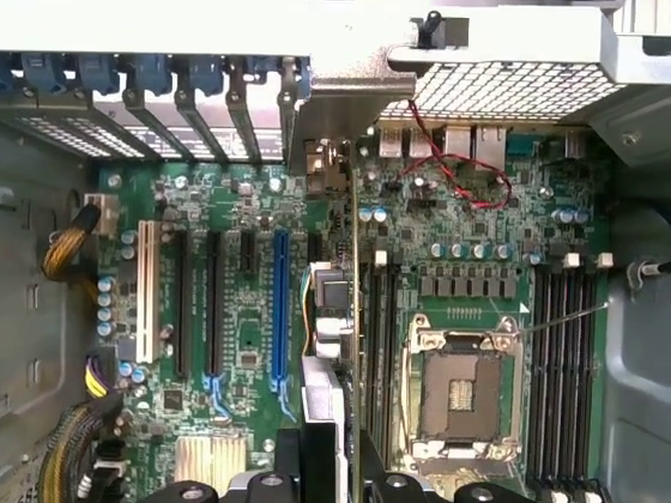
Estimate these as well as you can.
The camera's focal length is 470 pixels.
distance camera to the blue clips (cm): 17.3
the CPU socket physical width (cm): 7.2
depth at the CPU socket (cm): 29.7
